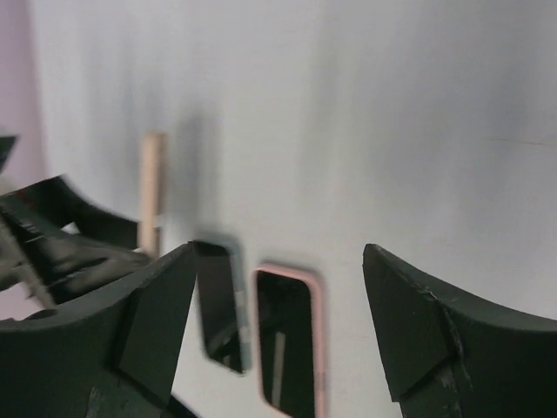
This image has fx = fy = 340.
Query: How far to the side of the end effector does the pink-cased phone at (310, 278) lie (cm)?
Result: right 2.5
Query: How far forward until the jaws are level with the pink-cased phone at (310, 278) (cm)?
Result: 5.7
